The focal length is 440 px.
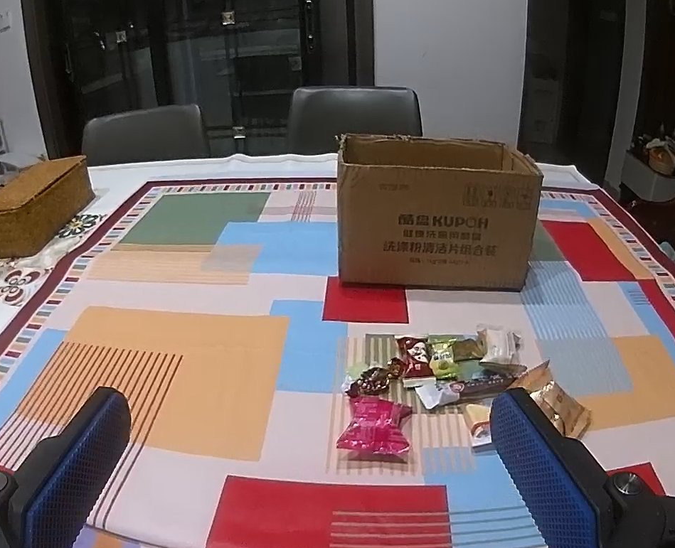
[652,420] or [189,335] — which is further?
[189,335]

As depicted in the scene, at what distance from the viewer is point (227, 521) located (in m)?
0.279

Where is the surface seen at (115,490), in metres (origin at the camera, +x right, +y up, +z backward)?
(-0.177, -0.178, -0.290)

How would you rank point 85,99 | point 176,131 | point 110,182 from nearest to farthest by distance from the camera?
point 110,182, point 176,131, point 85,99

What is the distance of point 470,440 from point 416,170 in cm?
27.0

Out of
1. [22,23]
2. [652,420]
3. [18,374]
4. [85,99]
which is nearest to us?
[652,420]

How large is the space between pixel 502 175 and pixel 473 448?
27.7cm

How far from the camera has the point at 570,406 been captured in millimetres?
333

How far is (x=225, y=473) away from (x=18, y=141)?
7.247 feet

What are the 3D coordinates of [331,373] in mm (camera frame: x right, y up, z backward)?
(-5, -96, -414)

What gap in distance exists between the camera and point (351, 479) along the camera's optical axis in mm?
316

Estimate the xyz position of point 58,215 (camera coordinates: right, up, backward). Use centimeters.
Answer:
(-51.0, 10.8, -68.2)

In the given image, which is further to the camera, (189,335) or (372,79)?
(372,79)

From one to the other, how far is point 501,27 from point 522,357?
143.7cm

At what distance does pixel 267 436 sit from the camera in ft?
1.151

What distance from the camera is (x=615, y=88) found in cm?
235.9

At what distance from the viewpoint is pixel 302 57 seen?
62.29 inches

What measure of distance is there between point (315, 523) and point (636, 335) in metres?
0.421

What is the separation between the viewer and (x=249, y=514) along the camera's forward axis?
285 mm

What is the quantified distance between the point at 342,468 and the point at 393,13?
153.4 centimetres

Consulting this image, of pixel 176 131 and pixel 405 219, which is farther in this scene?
pixel 176 131

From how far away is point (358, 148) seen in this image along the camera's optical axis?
576 mm

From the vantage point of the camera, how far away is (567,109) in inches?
124.01
